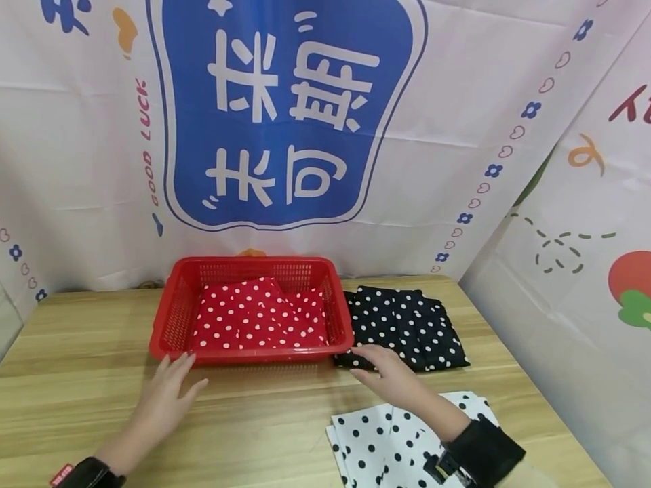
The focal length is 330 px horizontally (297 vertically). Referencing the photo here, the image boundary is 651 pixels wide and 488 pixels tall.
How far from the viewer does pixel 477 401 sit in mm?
602

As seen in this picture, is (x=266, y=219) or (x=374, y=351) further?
(x=266, y=219)

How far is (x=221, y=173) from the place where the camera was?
566mm

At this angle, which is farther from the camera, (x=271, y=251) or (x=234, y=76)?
(x=271, y=251)

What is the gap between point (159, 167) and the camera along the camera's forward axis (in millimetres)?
534

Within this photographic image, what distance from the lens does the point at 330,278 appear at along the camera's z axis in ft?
2.31

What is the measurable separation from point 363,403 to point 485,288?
47.7 centimetres

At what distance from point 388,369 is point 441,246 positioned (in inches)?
19.89

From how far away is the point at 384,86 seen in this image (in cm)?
53.7

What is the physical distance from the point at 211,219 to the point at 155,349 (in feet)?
0.91

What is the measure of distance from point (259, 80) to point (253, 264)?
0.42 m

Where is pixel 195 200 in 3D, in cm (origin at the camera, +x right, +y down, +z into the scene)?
(-24.2, -9.0, 59.3)

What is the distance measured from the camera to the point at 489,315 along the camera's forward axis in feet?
2.82

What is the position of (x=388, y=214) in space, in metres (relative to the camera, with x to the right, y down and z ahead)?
(0.141, -0.074, 0.748)

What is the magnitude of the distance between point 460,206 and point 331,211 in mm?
306

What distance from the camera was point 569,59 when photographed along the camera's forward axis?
58.9 centimetres

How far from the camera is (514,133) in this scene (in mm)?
676

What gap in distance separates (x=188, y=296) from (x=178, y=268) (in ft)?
0.23

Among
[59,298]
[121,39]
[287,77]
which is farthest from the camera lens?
[59,298]

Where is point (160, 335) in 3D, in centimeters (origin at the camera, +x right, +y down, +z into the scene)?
(-28.0, 17.2, 53.4)

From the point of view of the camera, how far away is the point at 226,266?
0.72m

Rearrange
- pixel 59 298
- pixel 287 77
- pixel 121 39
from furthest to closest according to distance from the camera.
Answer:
pixel 59 298 > pixel 287 77 > pixel 121 39

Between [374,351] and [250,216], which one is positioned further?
[250,216]
